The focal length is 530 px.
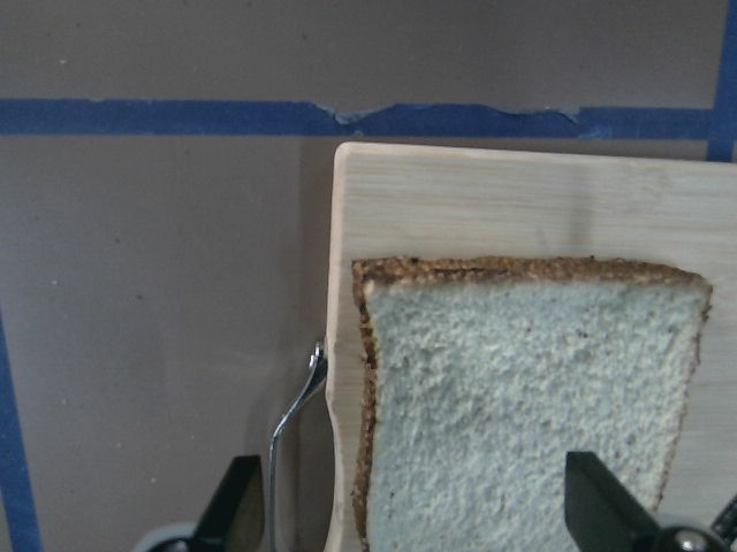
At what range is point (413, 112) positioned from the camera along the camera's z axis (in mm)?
162

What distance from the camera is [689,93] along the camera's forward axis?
0.170 meters

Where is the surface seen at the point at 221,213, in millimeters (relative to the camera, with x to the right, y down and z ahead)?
(-47, -18, 163)

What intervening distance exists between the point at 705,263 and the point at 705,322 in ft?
0.074

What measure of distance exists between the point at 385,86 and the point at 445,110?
0.020 m

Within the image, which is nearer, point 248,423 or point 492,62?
point 492,62

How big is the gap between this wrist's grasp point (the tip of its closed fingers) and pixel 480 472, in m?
0.023

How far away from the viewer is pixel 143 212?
0.160 m

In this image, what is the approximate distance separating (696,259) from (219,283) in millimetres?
155

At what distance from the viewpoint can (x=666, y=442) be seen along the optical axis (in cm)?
17.1

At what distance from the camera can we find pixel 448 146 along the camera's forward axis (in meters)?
0.166

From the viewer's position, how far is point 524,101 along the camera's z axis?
16.5 centimetres

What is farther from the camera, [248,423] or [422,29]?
[248,423]

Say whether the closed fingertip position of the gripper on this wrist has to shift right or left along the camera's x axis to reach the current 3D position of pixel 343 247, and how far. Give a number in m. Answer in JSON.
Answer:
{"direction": "left", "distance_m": 0.020}

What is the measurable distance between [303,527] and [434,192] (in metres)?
0.130

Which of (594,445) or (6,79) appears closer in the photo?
(6,79)

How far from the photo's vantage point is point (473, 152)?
158 millimetres

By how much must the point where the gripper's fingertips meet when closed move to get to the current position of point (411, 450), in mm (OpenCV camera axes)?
(0, -7, 0)

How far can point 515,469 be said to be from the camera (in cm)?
16.7

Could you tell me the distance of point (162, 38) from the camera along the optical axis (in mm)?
148

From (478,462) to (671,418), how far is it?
0.210 ft

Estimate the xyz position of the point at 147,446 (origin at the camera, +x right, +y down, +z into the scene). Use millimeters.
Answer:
(-77, 59, 180)

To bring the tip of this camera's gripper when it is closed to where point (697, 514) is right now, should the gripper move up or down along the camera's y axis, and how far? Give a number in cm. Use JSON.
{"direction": "down", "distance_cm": 3.3}

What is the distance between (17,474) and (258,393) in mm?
85

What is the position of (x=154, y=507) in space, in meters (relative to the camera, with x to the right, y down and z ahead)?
(-0.077, 0.083, 0.186)
